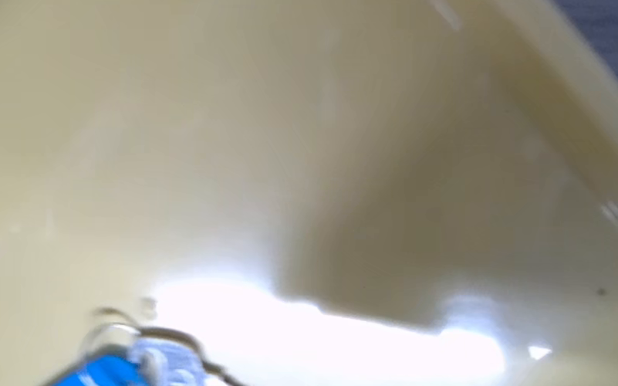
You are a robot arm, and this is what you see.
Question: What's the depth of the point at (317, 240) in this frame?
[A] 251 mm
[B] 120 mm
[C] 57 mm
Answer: B

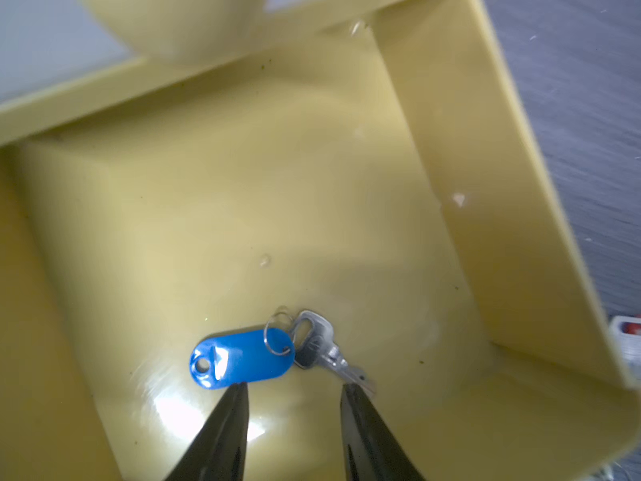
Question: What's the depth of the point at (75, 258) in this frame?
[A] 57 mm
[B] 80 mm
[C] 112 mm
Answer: C

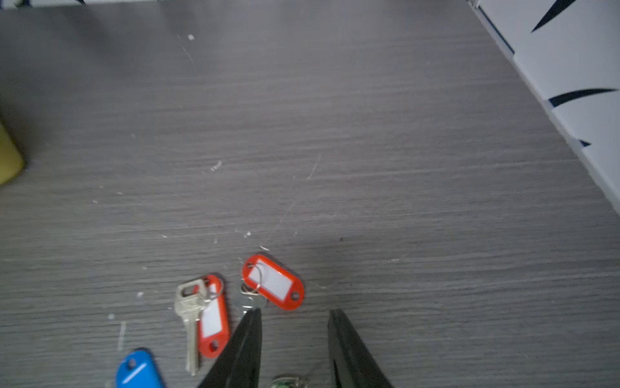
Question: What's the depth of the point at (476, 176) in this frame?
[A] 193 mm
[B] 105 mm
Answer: A

